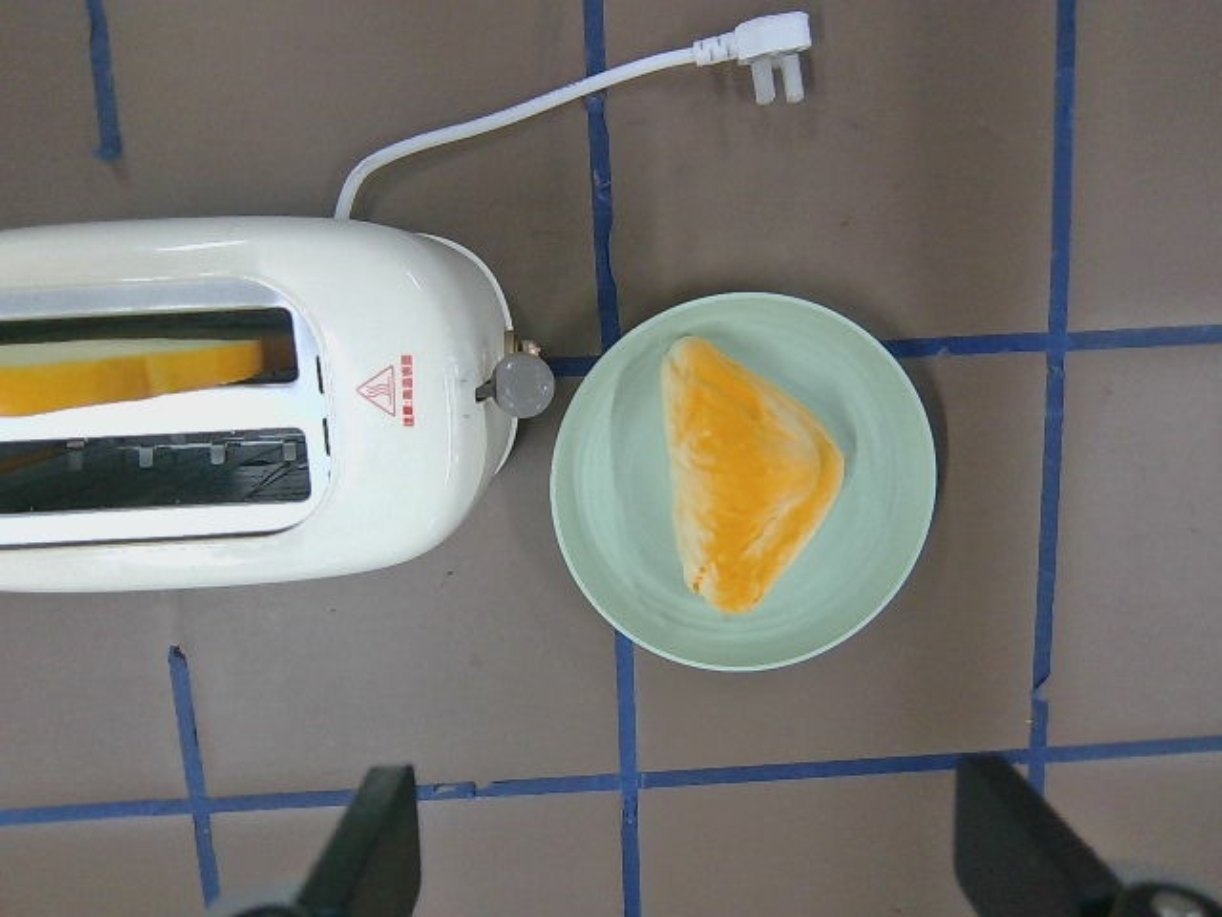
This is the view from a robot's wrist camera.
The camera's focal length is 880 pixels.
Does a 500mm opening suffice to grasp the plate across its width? Yes
